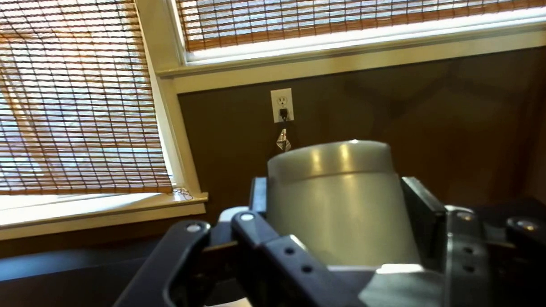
**Question:** Quick check: how far is the spot at pixel 93,242 from the grey cup @ 335,207, in centimetres?
**Answer:** 141 centimetres

**Question:** Let me check the distance from the spot at pixel 500,56 to the spot at pixel 33,246. (Unit: centimetres)
**Answer:** 183 centimetres

**Question:** Please determine whether the grey cup @ 335,207 is closer to the camera than the spot at pixel 500,56. (yes/no)
**Answer:** Yes

**Question:** So how far away from us is the spot at pixel 7,250 in this picture, in centimetres?
**Answer:** 130 centimetres

**Question:** Measure the spot at pixel 81,81 to the spot at pixel 334,141, straight line. (Unit: centimetres)
**Answer:** 93 centimetres

**Question:** How far off is the spot at pixel 93,242 from whoever took this picture, in centimetres?
**Answer:** 130 centimetres

